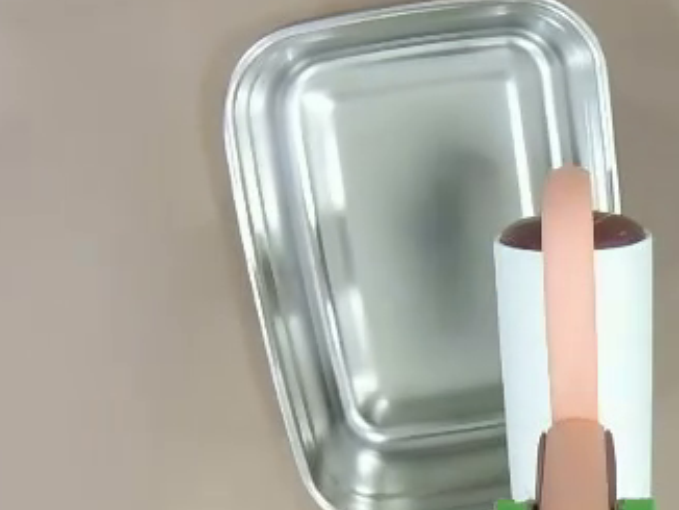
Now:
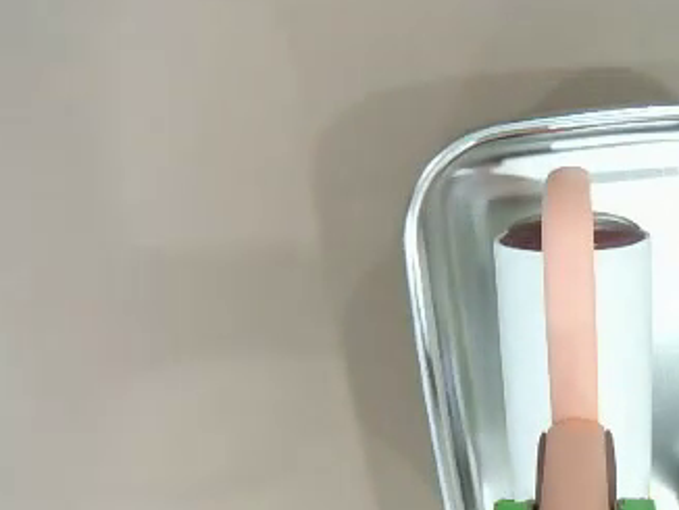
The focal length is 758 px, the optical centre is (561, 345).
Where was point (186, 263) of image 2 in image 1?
[107, 169]
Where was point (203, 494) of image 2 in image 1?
[120, 366]
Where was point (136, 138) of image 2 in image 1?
[72, 72]
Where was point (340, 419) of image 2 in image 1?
[225, 299]
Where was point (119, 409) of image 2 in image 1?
[58, 291]
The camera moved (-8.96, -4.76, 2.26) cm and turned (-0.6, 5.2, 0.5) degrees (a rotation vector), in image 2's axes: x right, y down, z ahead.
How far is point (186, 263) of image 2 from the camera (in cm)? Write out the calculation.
Same point in image 1: (107, 169)
Lens distortion: too large to triangulate
Depth by eye: about 23.0 cm
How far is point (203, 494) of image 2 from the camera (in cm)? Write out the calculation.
Same point in image 1: (120, 366)
Lens distortion: too large to triangulate
Depth by eye: about 25.8 cm
